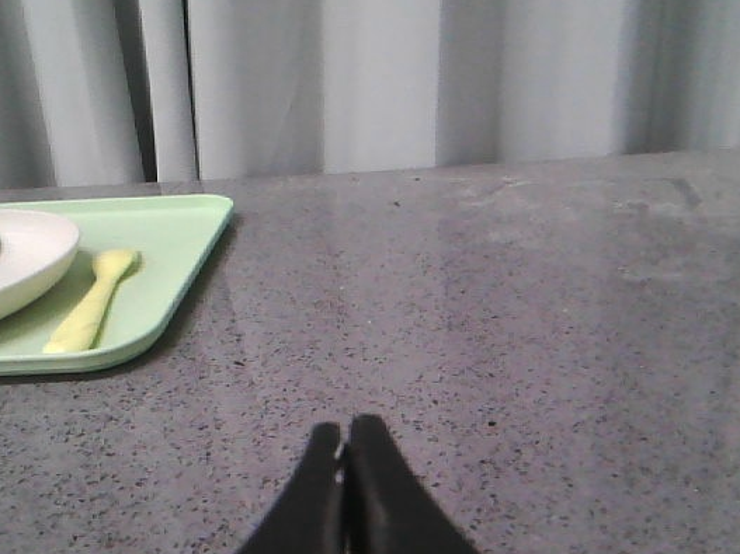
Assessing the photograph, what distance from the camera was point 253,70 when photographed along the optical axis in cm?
63.4

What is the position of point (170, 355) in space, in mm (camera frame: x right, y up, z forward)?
(-100, -39, 343)

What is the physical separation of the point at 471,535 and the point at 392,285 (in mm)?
200

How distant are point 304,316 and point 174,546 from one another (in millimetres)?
166

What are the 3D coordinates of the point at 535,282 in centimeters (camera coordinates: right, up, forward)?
(9.5, -0.3, 40.2)

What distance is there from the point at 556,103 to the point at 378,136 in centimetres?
16.6

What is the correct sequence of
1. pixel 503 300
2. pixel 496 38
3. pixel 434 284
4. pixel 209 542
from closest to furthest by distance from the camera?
pixel 209 542
pixel 503 300
pixel 434 284
pixel 496 38

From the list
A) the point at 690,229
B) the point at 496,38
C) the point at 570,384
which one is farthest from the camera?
the point at 496,38

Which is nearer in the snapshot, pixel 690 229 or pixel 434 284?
pixel 434 284

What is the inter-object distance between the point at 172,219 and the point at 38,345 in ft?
0.668

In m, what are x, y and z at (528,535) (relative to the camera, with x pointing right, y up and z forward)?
(0.051, -0.083, 0.224)

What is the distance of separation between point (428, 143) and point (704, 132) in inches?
9.93

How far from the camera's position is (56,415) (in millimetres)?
299

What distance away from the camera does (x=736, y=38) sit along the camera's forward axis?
61.4 centimetres

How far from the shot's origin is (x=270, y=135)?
664 millimetres

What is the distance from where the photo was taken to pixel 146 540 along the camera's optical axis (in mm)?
229

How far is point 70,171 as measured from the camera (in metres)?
0.676

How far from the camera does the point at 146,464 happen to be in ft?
0.868

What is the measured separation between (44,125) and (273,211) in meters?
0.285

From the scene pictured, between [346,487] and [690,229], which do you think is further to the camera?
[690,229]

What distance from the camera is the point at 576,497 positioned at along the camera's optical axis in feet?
0.786

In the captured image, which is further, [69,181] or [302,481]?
[69,181]

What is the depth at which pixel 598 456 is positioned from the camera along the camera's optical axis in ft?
0.848
